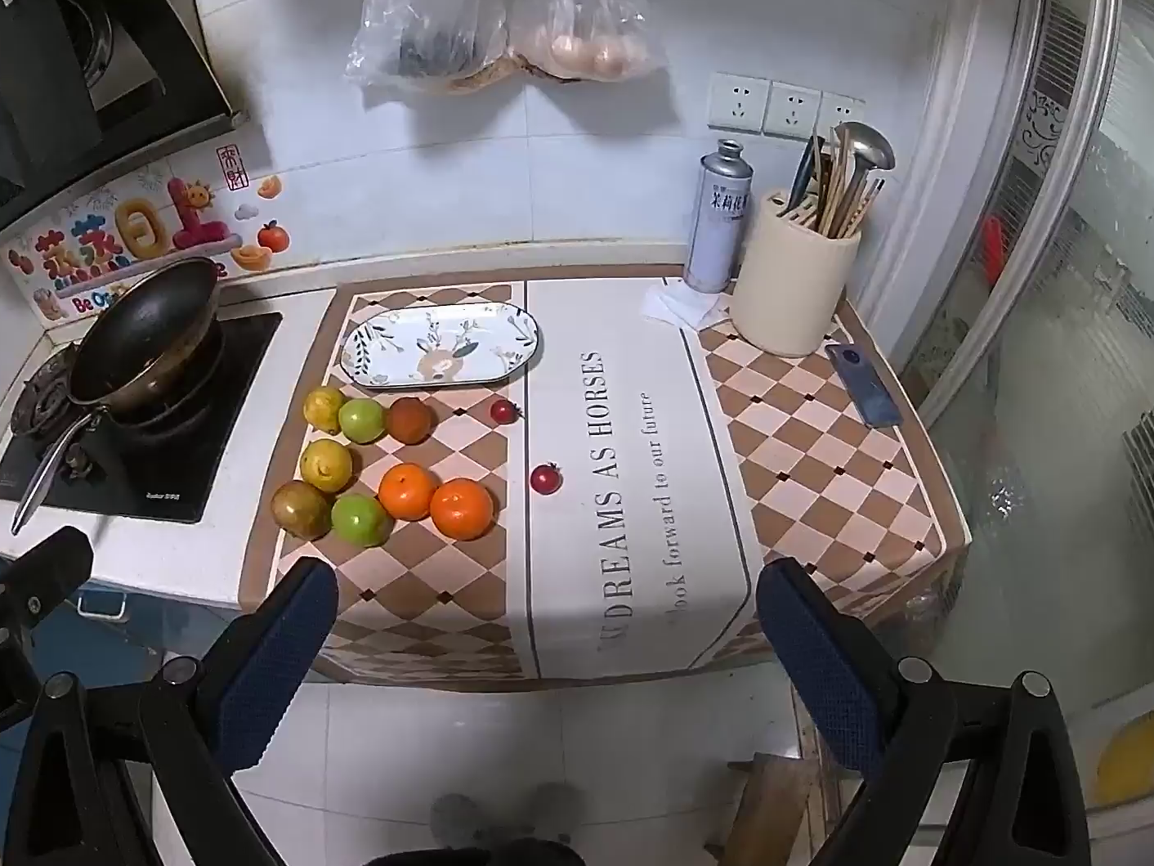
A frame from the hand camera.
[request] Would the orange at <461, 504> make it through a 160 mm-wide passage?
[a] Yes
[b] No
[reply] [a] Yes
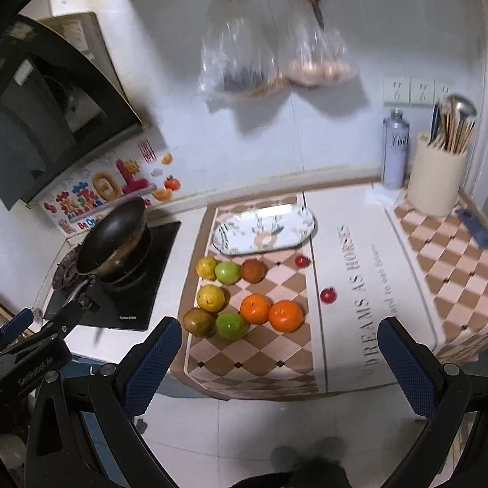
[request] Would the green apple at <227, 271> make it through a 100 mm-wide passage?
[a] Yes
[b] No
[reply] [a] Yes
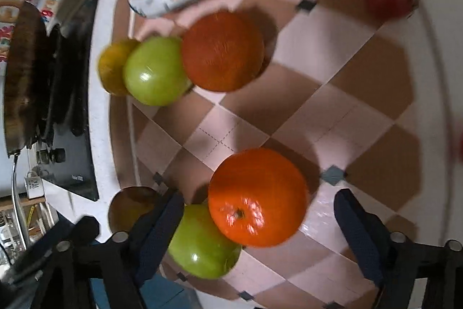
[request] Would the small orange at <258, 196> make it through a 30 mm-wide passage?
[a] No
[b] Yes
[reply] [a] No
